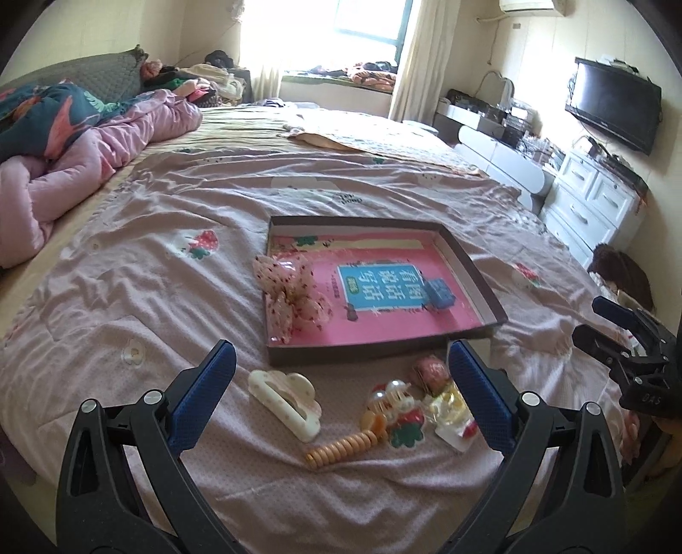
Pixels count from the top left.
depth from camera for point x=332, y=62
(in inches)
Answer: Approximately 88.7 in
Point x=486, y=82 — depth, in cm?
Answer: Approximately 205.0 cm
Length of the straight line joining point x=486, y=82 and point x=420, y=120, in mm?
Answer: Approximately 1007 mm
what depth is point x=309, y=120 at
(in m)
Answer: Approximately 1.122 m
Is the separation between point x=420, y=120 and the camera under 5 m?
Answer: Yes
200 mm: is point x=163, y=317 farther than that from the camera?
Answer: Yes
